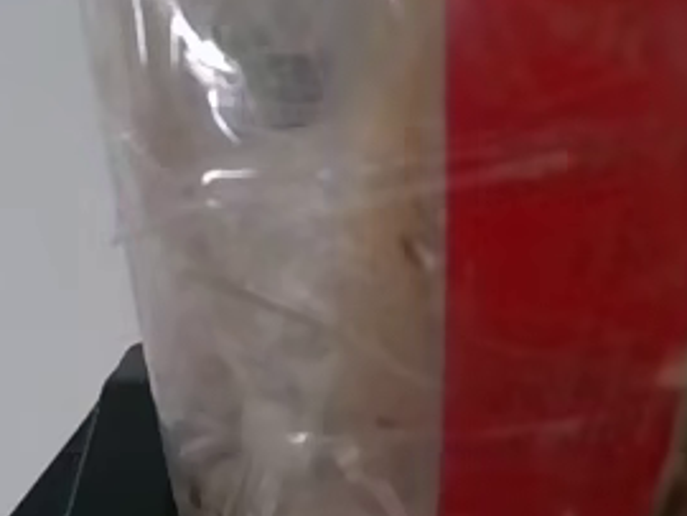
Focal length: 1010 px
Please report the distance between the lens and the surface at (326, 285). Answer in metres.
0.059 m
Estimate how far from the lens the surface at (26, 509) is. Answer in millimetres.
67 mm
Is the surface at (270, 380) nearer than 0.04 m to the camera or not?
no
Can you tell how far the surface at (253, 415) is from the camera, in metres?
0.062 m
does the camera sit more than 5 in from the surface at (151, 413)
no
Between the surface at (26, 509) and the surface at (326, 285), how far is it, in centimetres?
2.7 cm
